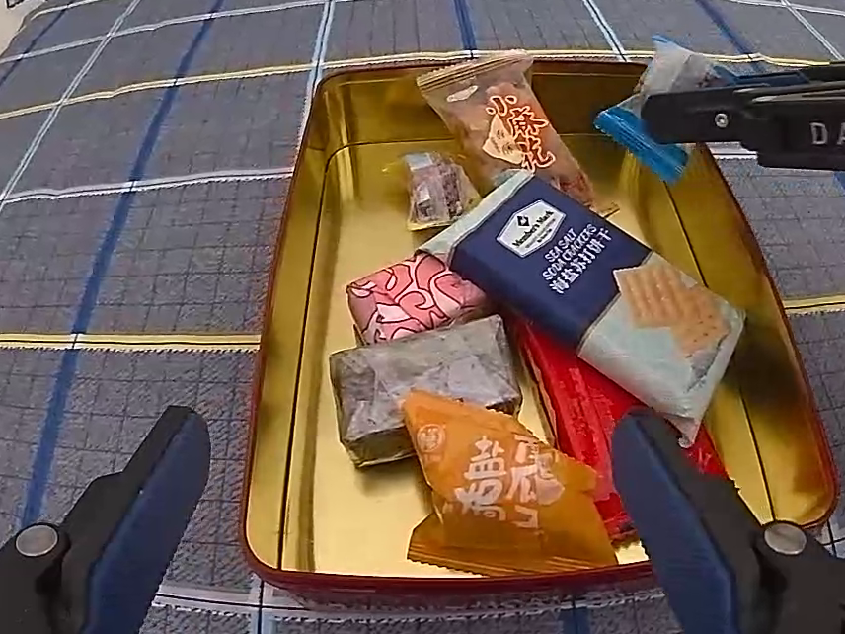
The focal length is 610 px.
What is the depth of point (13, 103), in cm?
41.5
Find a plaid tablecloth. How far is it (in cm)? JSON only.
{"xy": [50, 214], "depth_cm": 31.4}
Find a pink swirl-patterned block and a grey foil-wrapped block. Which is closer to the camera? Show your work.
Pink swirl-patterned block: at (411, 303), depth ≈ 22.3 cm
Grey foil-wrapped block: at (427, 378), depth ≈ 19.9 cm
Comparison: 19.9 < 22.3
Closer to the camera: grey foil-wrapped block
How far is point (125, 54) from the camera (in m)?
0.44
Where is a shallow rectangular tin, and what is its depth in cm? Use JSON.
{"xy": [282, 333], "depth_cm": 20.9}
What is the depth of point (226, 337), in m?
0.25
